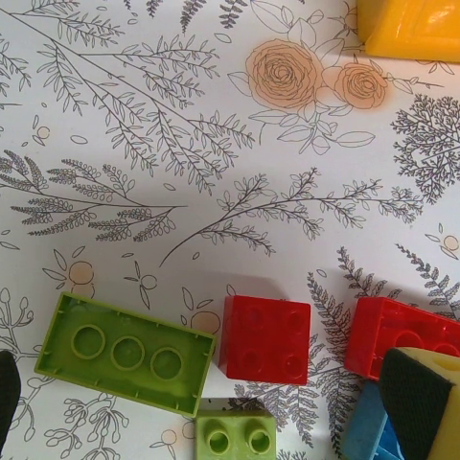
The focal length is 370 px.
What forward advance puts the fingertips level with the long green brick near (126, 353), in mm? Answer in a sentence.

Along where the gripper points, the separation between its tips and the long green brick near (126, 353) is 42 millimetres.

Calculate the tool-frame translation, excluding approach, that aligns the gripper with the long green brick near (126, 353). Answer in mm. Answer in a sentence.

Move the gripper 28 millimetres to the left and 36 millimetres down.

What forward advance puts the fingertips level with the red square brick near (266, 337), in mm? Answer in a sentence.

Along where the gripper points, the separation between its tips and the red square brick near (266, 337) is 41 millimetres.

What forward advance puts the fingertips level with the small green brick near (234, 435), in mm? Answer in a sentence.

Along where the gripper points, the separation between its tips and the small green brick near (234, 435) is 26 millimetres.

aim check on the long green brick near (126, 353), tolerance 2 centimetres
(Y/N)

N

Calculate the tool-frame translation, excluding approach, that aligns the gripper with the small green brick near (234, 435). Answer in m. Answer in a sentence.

The gripper should go 0.015 metres to the right and 0.064 metres down.

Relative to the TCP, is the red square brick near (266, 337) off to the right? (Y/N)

Y

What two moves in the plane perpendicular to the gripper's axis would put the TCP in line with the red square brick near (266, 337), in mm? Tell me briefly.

Move 27 millimetres to the right and 27 millimetres down.

